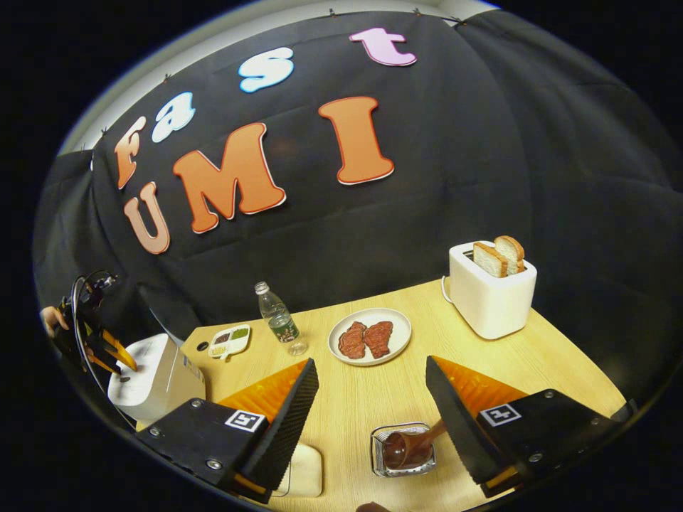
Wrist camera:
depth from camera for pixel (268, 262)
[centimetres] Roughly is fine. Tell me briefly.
From the viewpoint of this photo, pixel (268, 262) is 67 centimetres away.
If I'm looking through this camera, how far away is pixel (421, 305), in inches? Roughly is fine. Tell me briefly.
The distance between the lens and pixel (421, 305) is 22 inches.
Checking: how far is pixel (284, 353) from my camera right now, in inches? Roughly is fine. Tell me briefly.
Relative to the camera, pixel (284, 353) sits at a depth of 21 inches.
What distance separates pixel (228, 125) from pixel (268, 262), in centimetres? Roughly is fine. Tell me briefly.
The actual distance between pixel (228, 125) and pixel (268, 262) is close to 50 centimetres.
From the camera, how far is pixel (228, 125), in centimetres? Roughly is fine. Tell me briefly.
Seen from the camera, pixel (228, 125) lies at a depth of 50 centimetres.
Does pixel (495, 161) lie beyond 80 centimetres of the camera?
no
